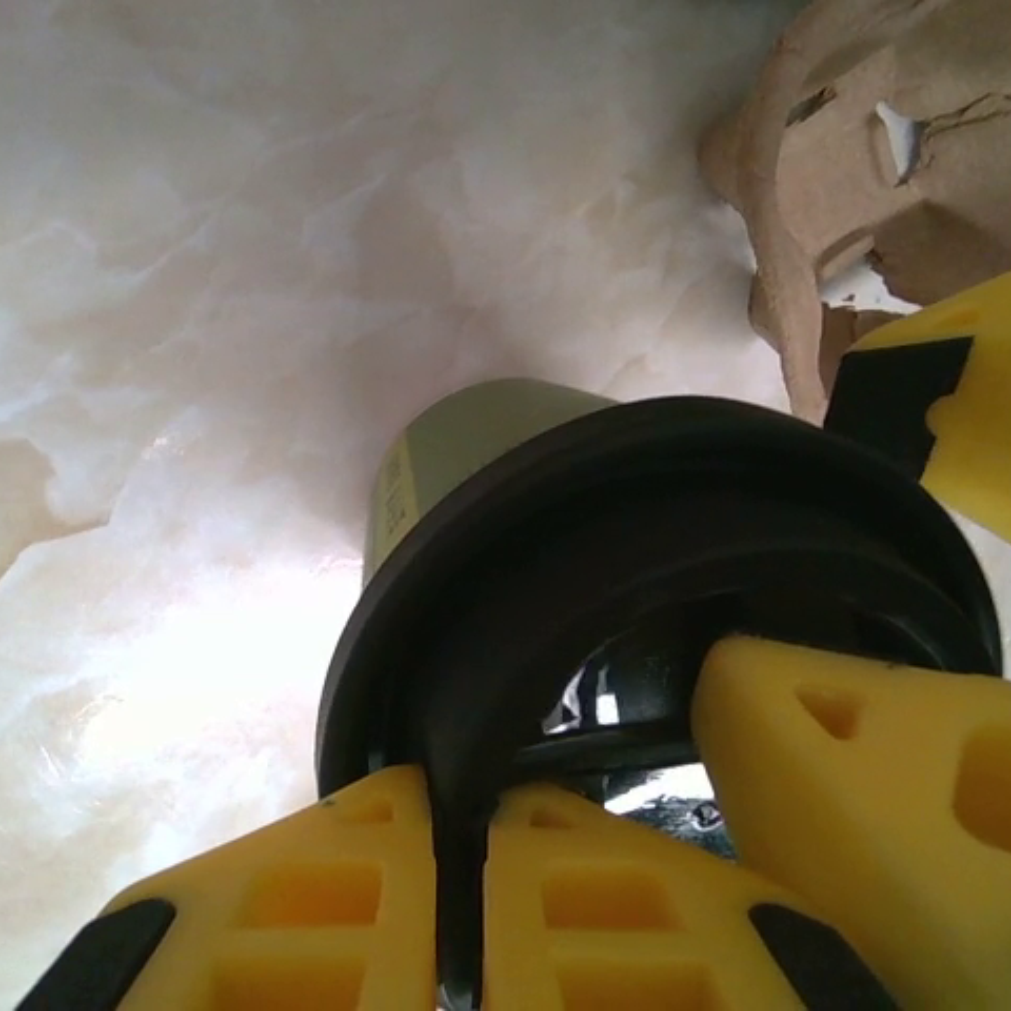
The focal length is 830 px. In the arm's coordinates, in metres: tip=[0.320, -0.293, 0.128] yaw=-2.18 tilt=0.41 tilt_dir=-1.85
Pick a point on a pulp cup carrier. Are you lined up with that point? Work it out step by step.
Pulp cup carrier: pixel (936, 127)
Going straight down, the gripper lands at: (278, 515)
Gap right in the image ~ 0.168 m
Gap up in the image ~ 0.090 m
Image right, in the arm's axes = (cos(yaw), sin(yaw)) = (cos(-2.18), sin(-2.18)) = (-0.572, -0.820)
Image up, in the arm's axes = (-sin(yaw), cos(yaw)) = (0.820, -0.572)
Move = gap right * image right + gap up * image up = 0.168 * (-0.572, -0.820) + 0.090 * (0.820, -0.572) = (-0.022, -0.189) m
Target = tip + move = (0.320, -0.293) + (-0.022, -0.189) = (0.298, -0.482) m
Length of the move = sqrt((-0.022)**2 + (-0.189)**2) = 0.190 m
Lined up (within 0.02 m)? 0.190 >= 0.02, so no
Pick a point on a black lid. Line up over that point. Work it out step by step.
Black lid: pixel (639, 506)
Going straight down, the gripper lands at: (278, 515)
Gap right in the image ~ 0.019 m
Gap up in the image ~ 0.036 m
Image right, in the arm's axes = (cos(yaw), sin(yaw)) = (cos(-2.18), sin(-2.18)) = (-0.572, -0.820)
Image up, in the arm's axes = (-sin(yaw), cos(yaw)) = (0.820, -0.572)
Move = gap right * image right + gap up * image up = 0.019 * (-0.572, -0.820) + 0.036 * (0.820, -0.572) = (0.019, -0.036) m
Target = tip + move = (0.320, -0.293) + (0.019, -0.036) = (0.339, -0.329) m
Length of the move = sqrt(0.019**2 + (-0.036)**2) = 0.041 m
Lined up before moving (within 0.02 m)? 0.041 >= 0.02, so no
